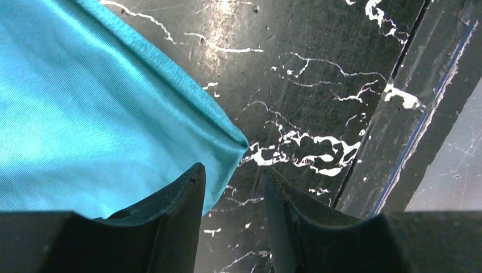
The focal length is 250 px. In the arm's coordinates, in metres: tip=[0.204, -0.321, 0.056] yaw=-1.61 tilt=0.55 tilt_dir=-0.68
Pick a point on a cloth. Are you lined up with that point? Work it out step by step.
Cloth: at (111, 121)
Spot straight below the gripper: (216, 143)
Error right in the image ≈ -0.066 m
Error up in the image ≈ 0.024 m
Image right, in the arm's axes = (cos(yaw), sin(yaw)) = (cos(-1.61), sin(-1.61)) = (-0.039, -0.999)
Image up, in the arm's axes = (-sin(yaw), cos(yaw)) = (0.999, -0.039)
Move = error right × image right + error up × image up = -0.066 × (-0.039, -0.999) + 0.024 × (0.999, -0.039) = (0.027, 0.065) m
Target = tip + move = (0.204, -0.321) + (0.027, 0.065) = (0.231, -0.256) m
Distance to move = √(0.027² + 0.065²) = 0.070 m
Lined up (within 0.02 m)? 0.070 ≥ 0.02, so no
